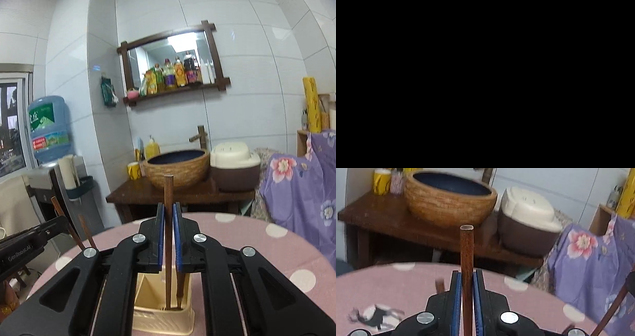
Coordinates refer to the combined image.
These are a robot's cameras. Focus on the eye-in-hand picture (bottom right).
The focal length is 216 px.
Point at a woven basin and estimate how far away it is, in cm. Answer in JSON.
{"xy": [451, 198], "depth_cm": 72.4}
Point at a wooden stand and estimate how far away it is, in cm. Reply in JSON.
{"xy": [375, 210], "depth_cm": 80.1}
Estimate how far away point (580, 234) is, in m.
0.789
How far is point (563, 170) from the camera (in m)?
1.113
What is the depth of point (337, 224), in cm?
79.8
